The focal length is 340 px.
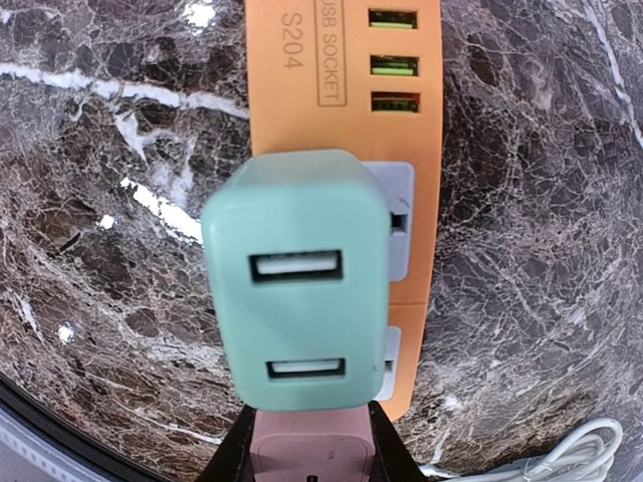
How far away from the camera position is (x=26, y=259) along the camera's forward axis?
0.424ft

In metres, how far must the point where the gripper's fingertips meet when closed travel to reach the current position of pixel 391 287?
0.045

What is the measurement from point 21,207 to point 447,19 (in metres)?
0.193

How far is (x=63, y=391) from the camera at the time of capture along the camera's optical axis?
0.161 meters

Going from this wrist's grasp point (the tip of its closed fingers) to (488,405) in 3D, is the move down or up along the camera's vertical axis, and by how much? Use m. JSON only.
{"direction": "down", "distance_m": 0.038}

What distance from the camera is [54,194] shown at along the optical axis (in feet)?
0.387

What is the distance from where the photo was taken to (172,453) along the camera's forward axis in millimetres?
176

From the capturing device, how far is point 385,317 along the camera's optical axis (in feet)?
0.164

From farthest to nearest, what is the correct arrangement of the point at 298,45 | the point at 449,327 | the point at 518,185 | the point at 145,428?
1. the point at 145,428
2. the point at 449,327
3. the point at 518,185
4. the point at 298,45

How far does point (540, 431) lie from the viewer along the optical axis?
17.2 centimetres

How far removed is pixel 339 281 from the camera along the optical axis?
0.153ft

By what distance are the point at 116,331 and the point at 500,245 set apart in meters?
0.175

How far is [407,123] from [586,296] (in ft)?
0.458

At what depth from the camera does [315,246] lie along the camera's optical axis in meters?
0.045

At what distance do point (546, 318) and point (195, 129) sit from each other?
0.571ft

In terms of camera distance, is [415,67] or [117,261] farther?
[117,261]

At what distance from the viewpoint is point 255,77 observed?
0.250 ft

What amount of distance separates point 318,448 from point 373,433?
0.052ft

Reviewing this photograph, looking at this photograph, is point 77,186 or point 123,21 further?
point 77,186

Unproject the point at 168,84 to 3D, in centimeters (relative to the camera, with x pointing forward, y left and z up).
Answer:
(10.4, 5.0, 5.5)

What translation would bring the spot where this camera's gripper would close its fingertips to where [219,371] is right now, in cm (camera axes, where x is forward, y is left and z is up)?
(5.4, 4.3, -0.8)

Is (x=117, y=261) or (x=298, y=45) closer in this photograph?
(x=298, y=45)

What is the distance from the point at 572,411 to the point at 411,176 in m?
0.216

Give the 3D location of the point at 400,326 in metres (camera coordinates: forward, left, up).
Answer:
(0.102, -0.027, -0.026)

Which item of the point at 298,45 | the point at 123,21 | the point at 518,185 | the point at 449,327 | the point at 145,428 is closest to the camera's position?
the point at 298,45

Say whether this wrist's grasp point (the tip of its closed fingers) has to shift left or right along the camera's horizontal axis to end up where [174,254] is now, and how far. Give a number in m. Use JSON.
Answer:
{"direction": "left", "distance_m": 0.054}

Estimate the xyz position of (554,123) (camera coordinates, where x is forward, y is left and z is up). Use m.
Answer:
(0.106, -0.095, 0.046)
